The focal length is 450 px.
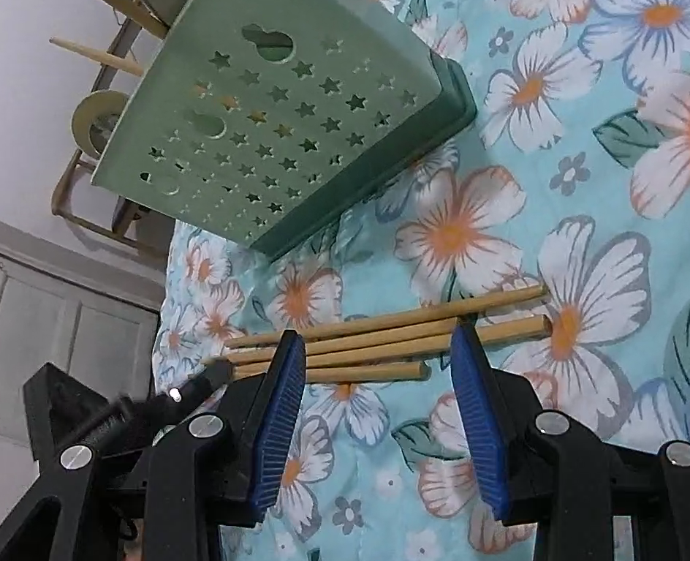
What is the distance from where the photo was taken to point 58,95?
179.7 centimetres

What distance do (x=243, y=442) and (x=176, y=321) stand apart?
339 mm

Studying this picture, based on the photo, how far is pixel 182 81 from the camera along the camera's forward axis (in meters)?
0.187

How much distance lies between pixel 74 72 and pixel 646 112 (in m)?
2.566

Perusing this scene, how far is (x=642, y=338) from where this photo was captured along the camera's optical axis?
12.0cm

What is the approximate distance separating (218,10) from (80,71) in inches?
95.96

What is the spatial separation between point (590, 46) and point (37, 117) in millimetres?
2313

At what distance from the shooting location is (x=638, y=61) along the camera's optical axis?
5.29 inches

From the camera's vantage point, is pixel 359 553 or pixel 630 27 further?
pixel 359 553

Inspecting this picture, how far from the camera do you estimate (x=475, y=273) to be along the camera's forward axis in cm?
18.2

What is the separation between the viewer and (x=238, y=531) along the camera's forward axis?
254 millimetres

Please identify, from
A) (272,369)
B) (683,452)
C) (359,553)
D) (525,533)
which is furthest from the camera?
(359,553)

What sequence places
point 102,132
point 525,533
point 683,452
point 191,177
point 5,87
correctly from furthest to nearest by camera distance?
point 5,87 → point 102,132 → point 191,177 → point 525,533 → point 683,452

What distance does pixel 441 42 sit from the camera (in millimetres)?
241

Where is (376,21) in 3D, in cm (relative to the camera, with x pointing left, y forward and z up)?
(-1.3, 18.0, 11.7)

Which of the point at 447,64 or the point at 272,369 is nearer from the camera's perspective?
the point at 272,369

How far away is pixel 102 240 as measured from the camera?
180.8cm

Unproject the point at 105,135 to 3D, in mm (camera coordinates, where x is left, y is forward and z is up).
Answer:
(173, 277, 98)

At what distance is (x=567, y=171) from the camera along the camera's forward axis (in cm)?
15.6

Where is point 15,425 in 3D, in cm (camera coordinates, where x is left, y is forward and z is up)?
(139.9, 146.7, -65.5)

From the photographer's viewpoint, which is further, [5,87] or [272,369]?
[5,87]

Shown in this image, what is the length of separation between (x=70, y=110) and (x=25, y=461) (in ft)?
5.419

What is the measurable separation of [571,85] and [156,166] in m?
0.219
